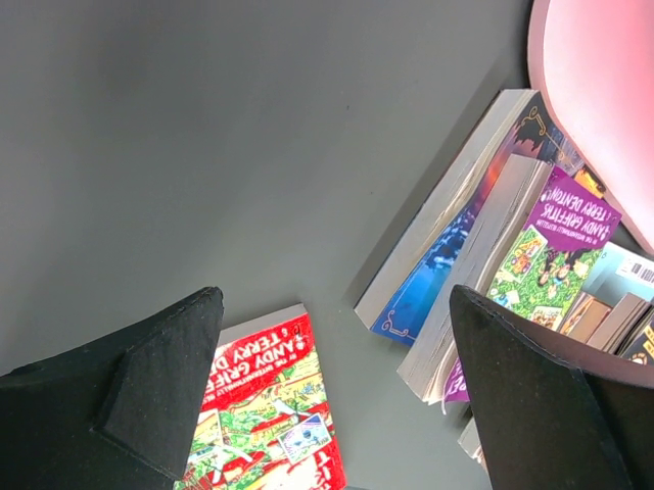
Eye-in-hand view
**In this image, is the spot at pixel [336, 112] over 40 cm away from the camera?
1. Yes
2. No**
2. No

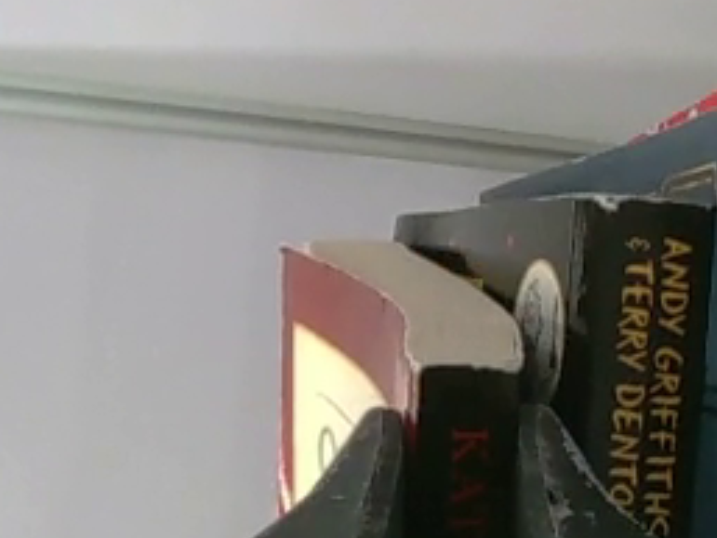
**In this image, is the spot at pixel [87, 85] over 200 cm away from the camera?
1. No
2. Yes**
1. No

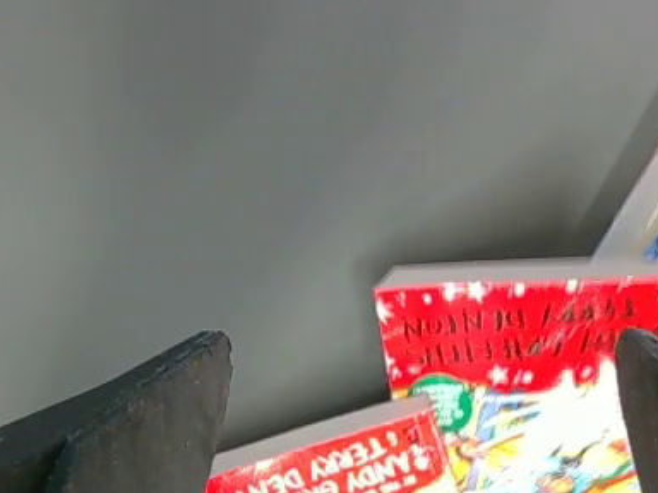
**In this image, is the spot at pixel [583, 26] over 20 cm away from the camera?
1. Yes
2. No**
1. Yes

